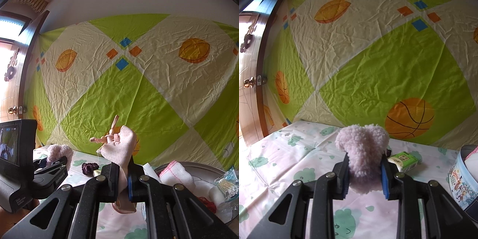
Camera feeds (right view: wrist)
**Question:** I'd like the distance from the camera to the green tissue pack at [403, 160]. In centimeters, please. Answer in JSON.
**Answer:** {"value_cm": 22.4}

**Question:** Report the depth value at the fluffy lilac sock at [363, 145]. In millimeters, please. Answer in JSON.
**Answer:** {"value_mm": 99}

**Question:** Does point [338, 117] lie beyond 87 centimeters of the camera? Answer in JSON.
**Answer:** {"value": false}

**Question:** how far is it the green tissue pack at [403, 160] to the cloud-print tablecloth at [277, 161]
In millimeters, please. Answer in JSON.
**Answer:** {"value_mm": 303}

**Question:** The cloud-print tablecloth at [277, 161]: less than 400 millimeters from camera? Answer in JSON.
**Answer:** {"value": true}

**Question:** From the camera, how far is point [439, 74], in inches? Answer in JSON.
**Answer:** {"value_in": 9.0}

